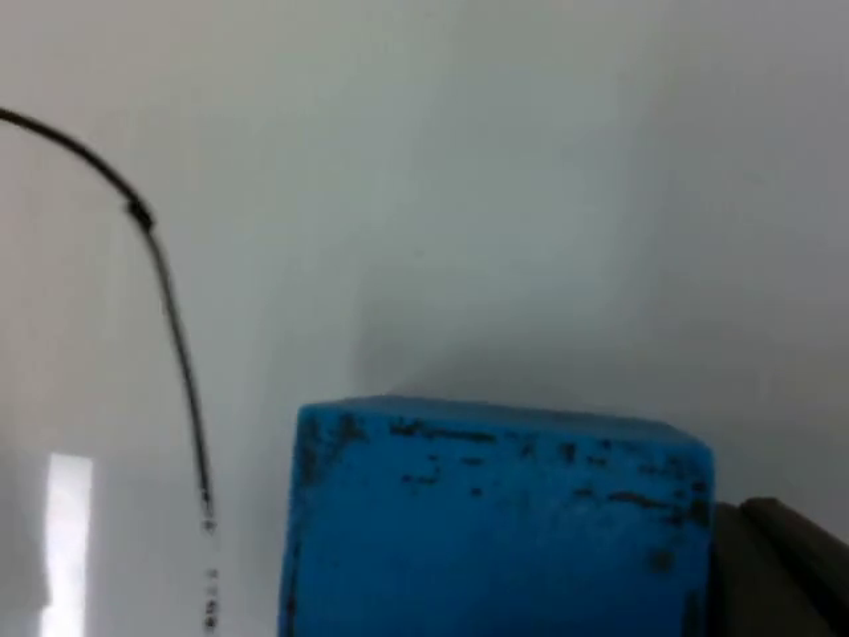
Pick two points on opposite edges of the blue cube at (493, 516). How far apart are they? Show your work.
True size ≈ 5.4 cm
Endpoints: (288, 516), (711, 516)
Apparent size = 711 - 288 = 423 px
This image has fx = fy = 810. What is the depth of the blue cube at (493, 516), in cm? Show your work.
Depth = focal length · true size / apparent size = 810 · 5.4 / 423 = 10.3 cm
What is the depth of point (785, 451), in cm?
14.5
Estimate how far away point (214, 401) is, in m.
0.164
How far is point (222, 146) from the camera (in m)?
0.167
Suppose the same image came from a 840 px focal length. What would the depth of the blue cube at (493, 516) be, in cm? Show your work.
Depth = focal length · true size / apparent size = 840 · 5.4 / 423 = 10.7 cm
